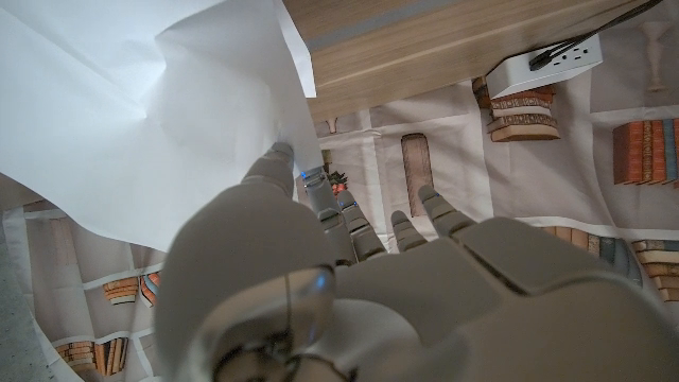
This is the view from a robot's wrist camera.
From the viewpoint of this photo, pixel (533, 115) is 441 millimetres away.
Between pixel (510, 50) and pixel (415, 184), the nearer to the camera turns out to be pixel (510, 50).
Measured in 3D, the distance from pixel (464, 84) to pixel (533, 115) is 134 millimetres.
